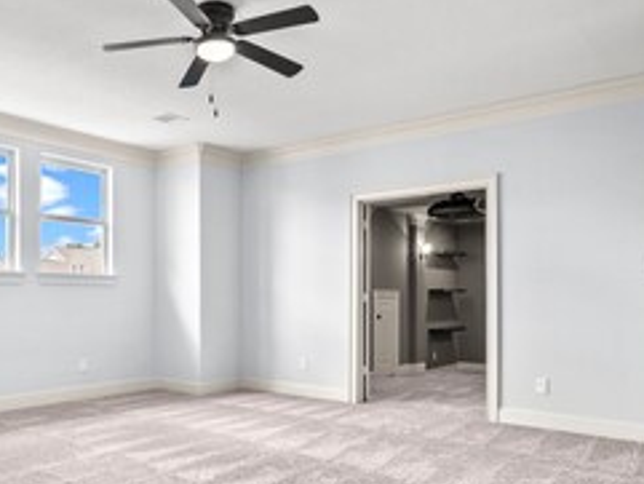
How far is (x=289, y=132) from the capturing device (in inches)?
273

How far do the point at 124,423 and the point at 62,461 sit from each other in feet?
4.28

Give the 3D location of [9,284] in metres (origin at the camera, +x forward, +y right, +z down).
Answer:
(5.90, -2.96, 0.40)

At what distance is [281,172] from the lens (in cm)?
764

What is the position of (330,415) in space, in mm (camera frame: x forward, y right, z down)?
(6085, 21, 1599)

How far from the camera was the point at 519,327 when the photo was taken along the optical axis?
6.05 meters

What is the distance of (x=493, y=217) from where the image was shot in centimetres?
629

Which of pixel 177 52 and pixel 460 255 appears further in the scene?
pixel 460 255

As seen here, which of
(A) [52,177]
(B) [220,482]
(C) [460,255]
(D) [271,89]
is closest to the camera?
(B) [220,482]

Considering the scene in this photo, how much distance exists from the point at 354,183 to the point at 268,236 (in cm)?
120

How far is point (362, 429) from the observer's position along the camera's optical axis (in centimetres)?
555

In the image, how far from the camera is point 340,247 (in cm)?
716

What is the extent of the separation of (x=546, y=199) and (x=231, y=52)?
129 inches

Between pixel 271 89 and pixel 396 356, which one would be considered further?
pixel 396 356

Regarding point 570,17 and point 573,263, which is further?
point 573,263

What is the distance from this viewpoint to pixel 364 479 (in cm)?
397

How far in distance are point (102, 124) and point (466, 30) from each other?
137 inches

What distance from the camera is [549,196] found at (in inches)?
237

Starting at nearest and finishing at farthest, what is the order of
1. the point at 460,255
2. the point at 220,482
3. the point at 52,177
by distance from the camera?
the point at 220,482 → the point at 52,177 → the point at 460,255

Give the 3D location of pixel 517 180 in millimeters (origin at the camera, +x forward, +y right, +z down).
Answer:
(6184, 1580, -487)

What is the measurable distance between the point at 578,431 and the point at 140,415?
3.66 metres

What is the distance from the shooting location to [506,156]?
20.6 ft

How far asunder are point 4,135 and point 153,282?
238 cm
